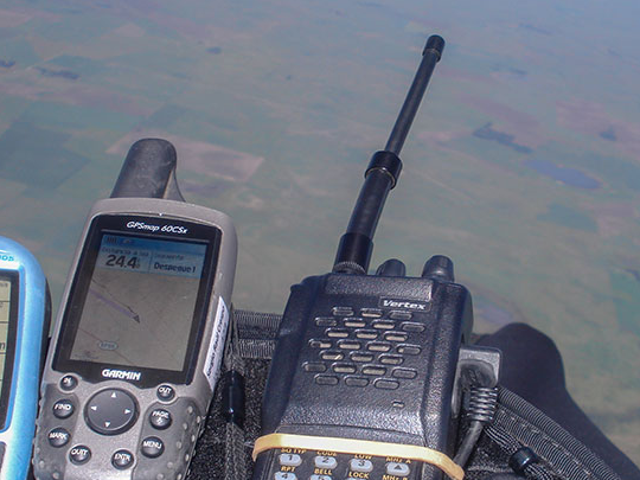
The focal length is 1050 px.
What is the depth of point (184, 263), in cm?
38.7
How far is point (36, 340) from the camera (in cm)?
36.3
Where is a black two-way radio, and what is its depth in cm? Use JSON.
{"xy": [363, 410], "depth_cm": 34.6}
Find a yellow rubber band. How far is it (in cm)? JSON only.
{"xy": [360, 449], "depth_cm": 34.0}
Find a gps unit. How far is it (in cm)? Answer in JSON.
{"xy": [134, 358], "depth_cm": 36.7}
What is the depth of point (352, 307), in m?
0.38
